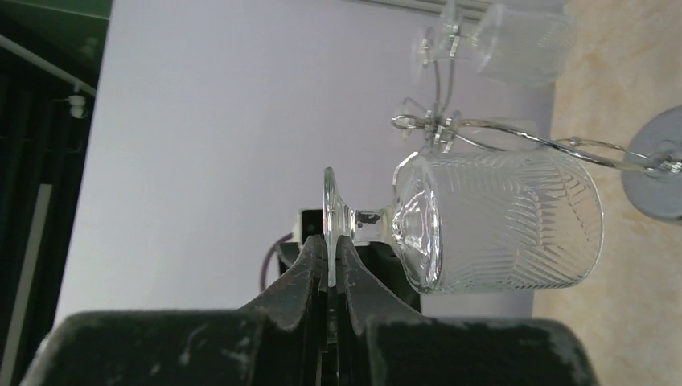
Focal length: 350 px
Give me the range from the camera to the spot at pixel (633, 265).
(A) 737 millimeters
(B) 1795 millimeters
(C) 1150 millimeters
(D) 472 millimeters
(D)
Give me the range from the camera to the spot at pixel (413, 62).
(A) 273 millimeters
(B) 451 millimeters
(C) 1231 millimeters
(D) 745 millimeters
(D)
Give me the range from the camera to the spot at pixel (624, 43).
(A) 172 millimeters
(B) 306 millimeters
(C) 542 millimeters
(C)
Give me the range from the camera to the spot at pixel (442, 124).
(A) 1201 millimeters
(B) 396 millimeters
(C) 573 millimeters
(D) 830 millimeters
(B)
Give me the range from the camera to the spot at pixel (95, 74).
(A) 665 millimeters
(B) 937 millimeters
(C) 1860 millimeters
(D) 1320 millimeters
(C)
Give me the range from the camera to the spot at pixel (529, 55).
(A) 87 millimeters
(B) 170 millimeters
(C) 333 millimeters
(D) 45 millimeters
(C)
